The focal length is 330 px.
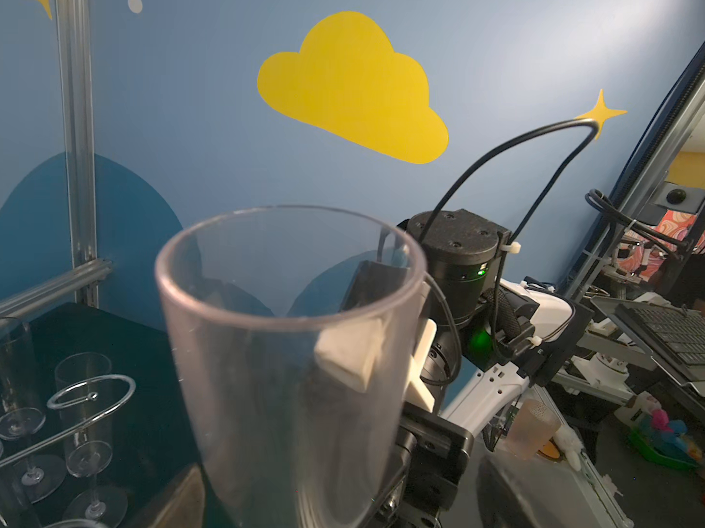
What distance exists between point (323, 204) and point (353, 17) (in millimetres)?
293

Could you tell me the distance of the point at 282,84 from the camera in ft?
1.998

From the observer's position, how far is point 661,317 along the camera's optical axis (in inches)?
24.62

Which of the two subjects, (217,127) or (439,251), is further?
(217,127)

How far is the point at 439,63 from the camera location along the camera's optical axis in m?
0.589

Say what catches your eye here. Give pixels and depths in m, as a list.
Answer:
- tabletop (141,359): 0.637 m

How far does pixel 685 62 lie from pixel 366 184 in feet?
1.760

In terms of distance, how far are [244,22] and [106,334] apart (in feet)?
2.071

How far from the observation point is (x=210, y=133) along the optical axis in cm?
64.1

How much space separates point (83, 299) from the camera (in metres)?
0.734

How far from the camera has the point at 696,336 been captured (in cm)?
62.3

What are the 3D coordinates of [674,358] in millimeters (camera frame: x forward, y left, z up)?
(538, -514, -141)

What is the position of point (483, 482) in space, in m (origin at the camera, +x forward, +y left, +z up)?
(0.087, -0.035, -0.056)

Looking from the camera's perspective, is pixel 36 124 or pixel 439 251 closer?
pixel 439 251

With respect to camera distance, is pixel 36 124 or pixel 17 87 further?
pixel 36 124

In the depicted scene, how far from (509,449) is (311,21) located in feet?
3.063

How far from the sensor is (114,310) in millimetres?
779

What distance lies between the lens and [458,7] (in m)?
0.565
